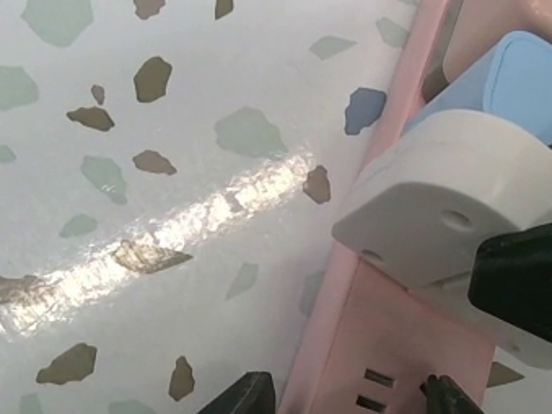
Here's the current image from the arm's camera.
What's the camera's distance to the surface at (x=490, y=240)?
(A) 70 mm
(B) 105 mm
B
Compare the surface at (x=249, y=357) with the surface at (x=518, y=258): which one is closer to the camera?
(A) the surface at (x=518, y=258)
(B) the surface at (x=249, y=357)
A
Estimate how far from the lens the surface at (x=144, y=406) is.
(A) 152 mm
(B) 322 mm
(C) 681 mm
A
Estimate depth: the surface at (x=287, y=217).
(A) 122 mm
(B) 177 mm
B
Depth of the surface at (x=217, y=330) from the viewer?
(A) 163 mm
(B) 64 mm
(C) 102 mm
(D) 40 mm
A
